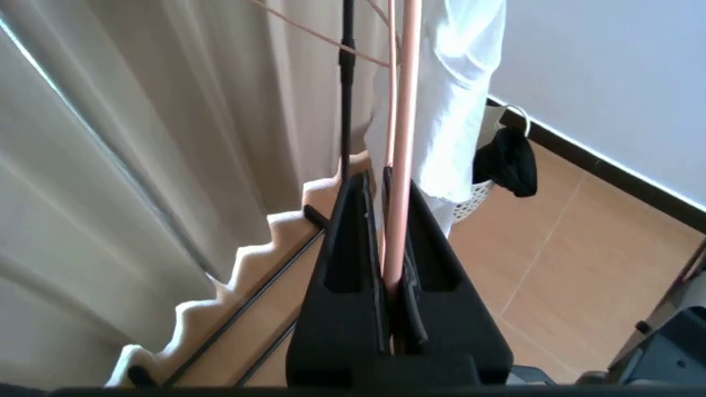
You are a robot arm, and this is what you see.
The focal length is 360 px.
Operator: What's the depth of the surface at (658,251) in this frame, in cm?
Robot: Approximately 137.0 centimeters.
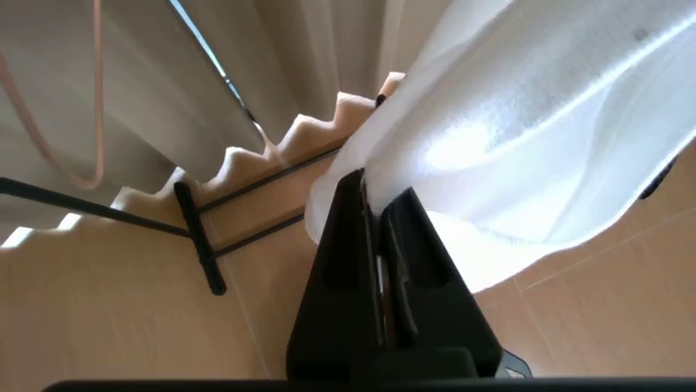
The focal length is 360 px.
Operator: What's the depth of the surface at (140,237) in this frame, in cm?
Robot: Approximately 121.6 centimeters.
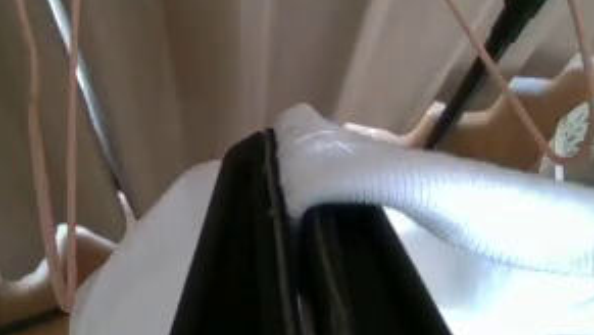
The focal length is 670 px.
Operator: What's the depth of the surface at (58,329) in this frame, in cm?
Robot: Approximately 124.7 centimeters.
